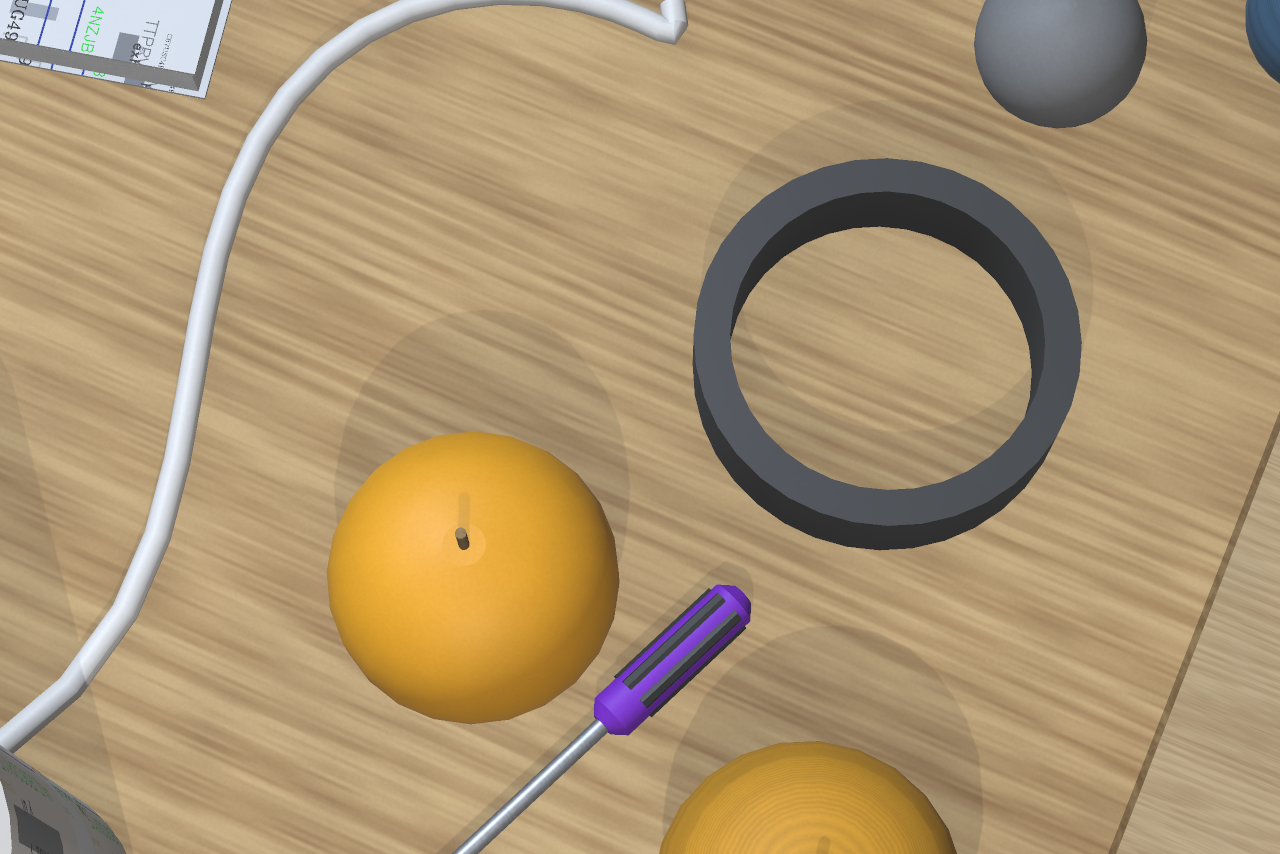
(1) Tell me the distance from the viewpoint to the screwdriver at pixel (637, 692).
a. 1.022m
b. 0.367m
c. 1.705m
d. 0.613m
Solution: d
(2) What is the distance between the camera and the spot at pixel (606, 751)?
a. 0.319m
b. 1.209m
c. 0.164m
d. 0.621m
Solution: d
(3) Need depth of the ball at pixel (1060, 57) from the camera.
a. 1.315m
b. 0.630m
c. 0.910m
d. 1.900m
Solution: b
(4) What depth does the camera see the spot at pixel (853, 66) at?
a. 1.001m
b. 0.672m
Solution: b
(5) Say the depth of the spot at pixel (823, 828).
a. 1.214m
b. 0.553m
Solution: b
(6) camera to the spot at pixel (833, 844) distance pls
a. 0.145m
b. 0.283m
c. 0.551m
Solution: c
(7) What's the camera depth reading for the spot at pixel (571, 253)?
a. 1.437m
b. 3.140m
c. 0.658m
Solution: c
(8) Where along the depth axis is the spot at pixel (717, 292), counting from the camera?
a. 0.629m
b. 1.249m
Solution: a
